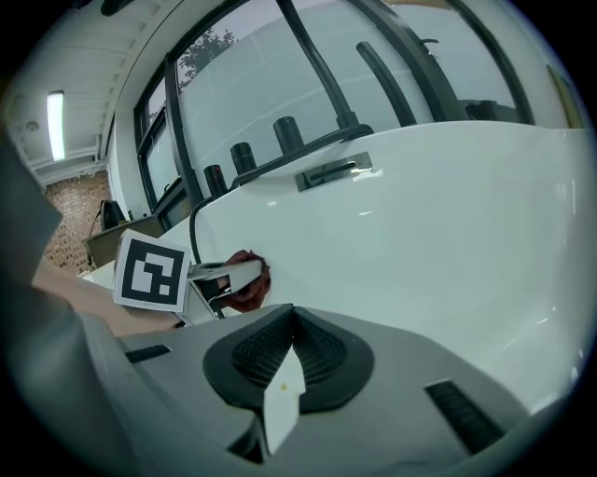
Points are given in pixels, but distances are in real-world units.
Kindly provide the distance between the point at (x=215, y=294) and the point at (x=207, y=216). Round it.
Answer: The point at (x=215, y=294) and the point at (x=207, y=216) are 19 centimeters apart.
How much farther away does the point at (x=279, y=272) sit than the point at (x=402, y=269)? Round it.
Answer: With the point at (x=402, y=269) set to zero depth, the point at (x=279, y=272) sits at 6 centimeters.
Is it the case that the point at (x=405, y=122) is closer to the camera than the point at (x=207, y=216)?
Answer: yes
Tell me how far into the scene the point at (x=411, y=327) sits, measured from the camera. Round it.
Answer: Along the camera's viewing axis, the point at (x=411, y=327) is 17 centimeters out.
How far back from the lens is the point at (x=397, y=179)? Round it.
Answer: The photo places the point at (x=397, y=179) at a depth of 16 centimeters.
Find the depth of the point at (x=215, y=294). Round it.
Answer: The point at (x=215, y=294) has a depth from the camera of 16 centimeters.
